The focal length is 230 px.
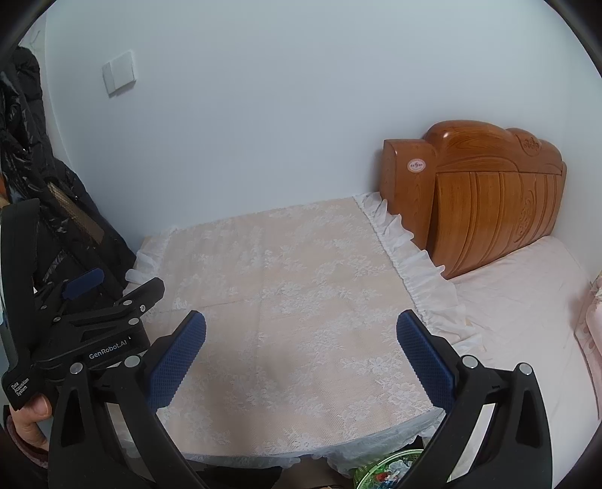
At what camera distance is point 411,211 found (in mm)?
590

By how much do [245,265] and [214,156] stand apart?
29.6cm

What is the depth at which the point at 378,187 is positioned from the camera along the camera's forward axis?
2.206 feet

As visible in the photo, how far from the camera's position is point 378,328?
0.371 metres

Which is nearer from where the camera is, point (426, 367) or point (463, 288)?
point (426, 367)

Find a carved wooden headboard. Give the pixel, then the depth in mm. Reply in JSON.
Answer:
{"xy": [481, 199], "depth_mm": 582}

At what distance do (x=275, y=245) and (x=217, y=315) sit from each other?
0.718 ft

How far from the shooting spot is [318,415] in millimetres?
274

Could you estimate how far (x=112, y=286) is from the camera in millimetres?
414

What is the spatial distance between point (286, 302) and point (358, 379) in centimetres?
19.6

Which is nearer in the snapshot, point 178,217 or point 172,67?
point 172,67

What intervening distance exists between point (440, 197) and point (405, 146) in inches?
7.13

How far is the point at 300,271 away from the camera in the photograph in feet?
1.610

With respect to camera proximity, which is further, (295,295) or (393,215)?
(393,215)

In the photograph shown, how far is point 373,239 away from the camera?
1.779ft

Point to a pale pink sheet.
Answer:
(527, 323)

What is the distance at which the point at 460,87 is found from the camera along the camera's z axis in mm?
463

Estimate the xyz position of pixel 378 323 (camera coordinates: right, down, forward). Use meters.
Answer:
(0.139, 0.133, 0.379)

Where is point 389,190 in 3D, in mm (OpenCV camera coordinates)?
(242, -155, 583)
